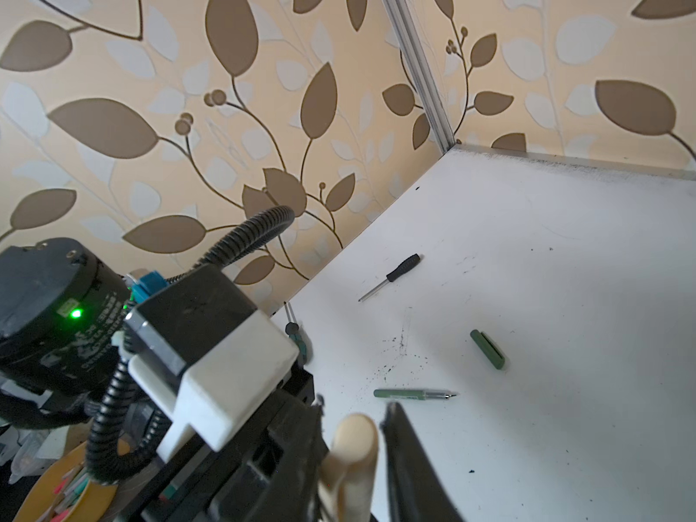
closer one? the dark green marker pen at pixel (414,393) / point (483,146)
dark green marker pen at pixel (414,393)
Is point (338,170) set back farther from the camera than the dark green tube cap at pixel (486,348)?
Yes
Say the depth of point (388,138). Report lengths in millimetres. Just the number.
769
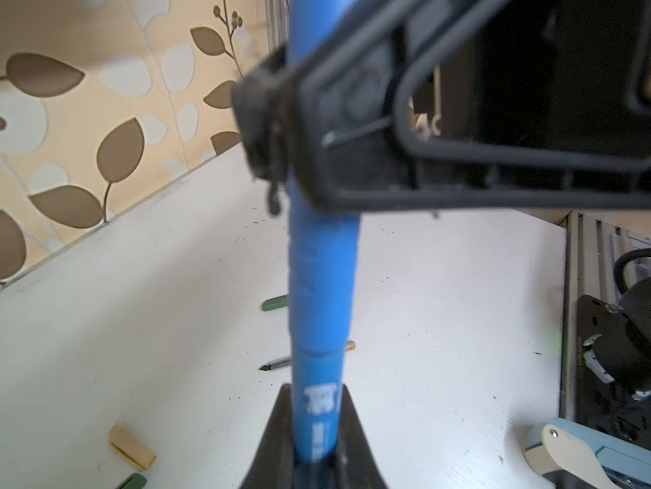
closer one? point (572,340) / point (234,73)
point (572,340)
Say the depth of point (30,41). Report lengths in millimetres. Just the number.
336
